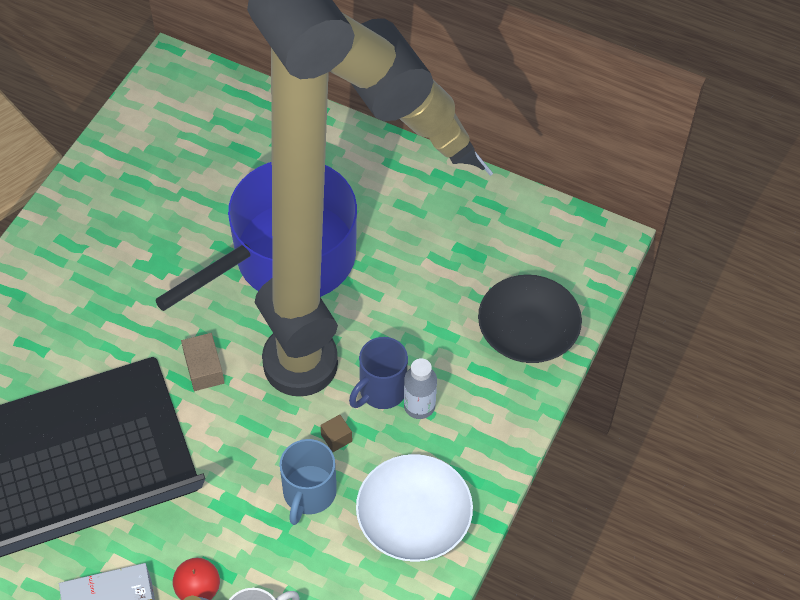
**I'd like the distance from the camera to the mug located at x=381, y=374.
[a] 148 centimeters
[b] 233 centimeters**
[b]

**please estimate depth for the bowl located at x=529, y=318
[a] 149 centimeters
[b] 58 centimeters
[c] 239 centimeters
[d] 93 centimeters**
[c]

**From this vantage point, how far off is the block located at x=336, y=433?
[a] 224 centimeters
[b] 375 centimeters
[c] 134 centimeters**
[a]

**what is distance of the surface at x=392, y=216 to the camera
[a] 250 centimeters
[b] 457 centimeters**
[a]

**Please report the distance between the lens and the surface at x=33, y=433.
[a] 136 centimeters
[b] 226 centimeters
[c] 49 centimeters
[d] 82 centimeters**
[b]

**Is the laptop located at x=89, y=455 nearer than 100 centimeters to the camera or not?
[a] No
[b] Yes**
[a]

